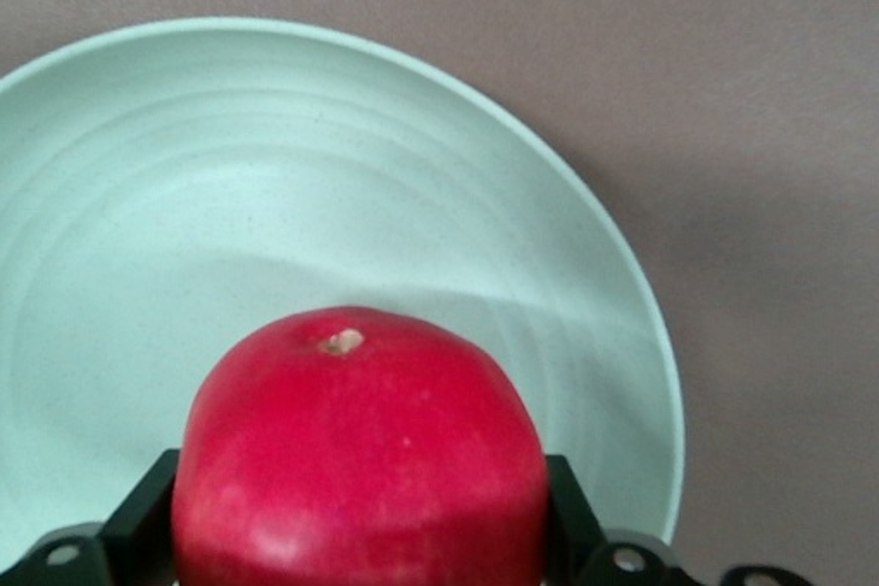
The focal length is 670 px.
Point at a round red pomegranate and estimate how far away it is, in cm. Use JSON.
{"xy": [362, 493], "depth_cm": 10.7}
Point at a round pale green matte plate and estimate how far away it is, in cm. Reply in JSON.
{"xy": [171, 187], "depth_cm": 17.9}
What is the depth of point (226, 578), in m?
0.107
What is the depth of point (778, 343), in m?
0.182
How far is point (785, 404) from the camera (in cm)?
18.4
